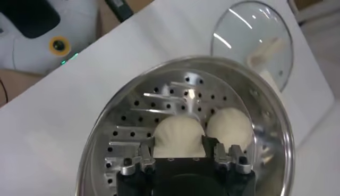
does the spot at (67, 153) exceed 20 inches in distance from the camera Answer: no
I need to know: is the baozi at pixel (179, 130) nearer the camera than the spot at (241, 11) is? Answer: yes
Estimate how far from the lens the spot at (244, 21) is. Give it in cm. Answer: 50 centimetres
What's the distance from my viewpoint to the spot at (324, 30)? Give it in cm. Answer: 107 centimetres
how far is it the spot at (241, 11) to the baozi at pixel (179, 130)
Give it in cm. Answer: 44 centimetres
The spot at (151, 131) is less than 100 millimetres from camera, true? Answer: no
